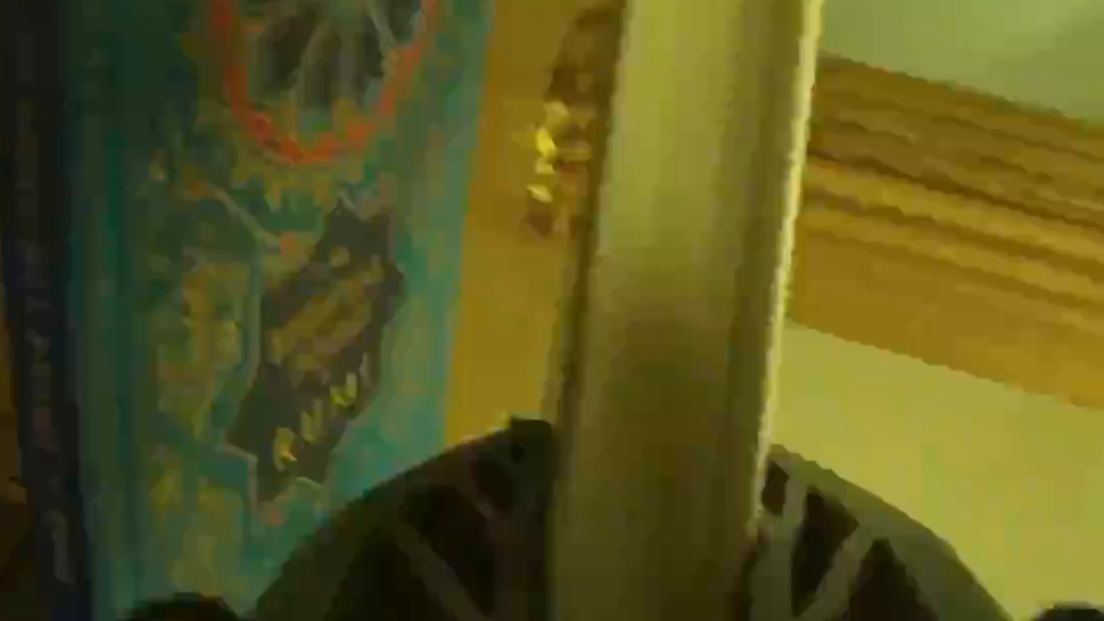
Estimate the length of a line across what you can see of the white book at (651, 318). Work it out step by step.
Physical size ≈ 2.2 cm
Opposite edges: (567, 308), (782, 335)
Size in the image = √((782 - 567)² + (335 - 308)²) = 217 px
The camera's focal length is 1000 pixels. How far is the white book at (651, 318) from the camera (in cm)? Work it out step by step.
Depth = focal length × physical size / size in the image = 1000 × 2.2 / 217 = 10.1 cm
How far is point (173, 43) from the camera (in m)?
0.16
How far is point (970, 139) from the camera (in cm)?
39.3
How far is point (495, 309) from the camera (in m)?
0.42
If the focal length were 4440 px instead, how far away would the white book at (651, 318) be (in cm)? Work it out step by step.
Depth = focal length × physical size / size in the image = 4440 × 2.2 / 217 = 45.0 cm
